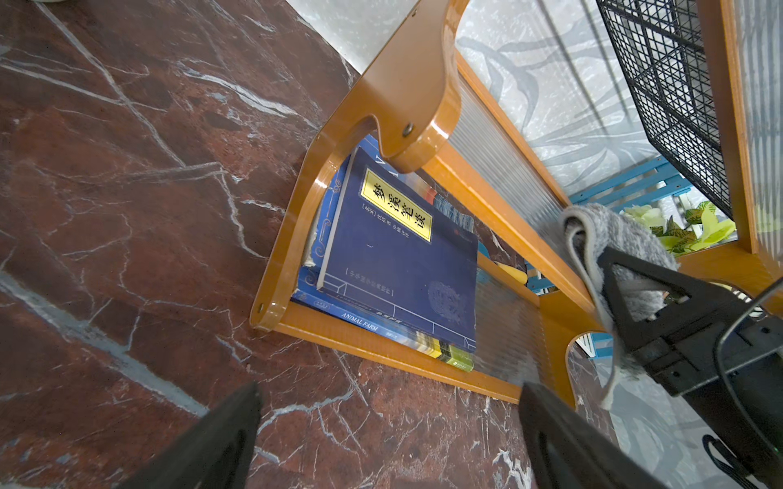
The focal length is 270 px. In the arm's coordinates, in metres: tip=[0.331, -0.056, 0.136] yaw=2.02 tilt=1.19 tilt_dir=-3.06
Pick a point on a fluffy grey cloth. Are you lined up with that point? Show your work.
Fluffy grey cloth: at (596, 228)
Where the gripper would land if lowered straight down: (256, 415)
Error right in the picture ≈ 0.186 m
Error up in the picture ≈ 0.129 m
Picture right, in the arm's axes = (cos(yaw), sin(yaw)) = (cos(2.02), sin(2.02)) = (-0.434, 0.901)
Picture up, in the arm's axes = (-sin(yaw), cos(yaw)) = (-0.901, -0.434)
Move = error right * picture right + error up * picture up = 0.186 * (-0.434, 0.901) + 0.129 * (-0.901, -0.434) = (-0.197, 0.112) m
Goal = tip + move = (0.331, -0.056) + (-0.197, 0.112) = (0.134, 0.056) m
Distance to move = sqrt((-0.197)^2 + 0.112^2) = 0.227 m
Lined up (within 0.02 m)? 0.227 >= 0.02, so no
